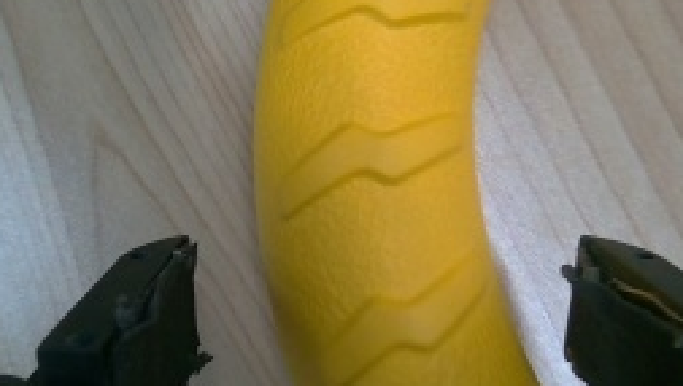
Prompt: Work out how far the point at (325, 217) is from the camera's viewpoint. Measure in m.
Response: 0.092

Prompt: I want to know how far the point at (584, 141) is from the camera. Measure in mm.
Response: 135

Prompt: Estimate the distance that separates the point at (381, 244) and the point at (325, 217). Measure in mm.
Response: 10

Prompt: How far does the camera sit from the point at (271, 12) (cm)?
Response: 10.7

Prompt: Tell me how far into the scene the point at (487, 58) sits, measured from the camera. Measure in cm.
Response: 13.8

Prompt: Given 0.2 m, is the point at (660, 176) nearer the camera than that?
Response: Yep.

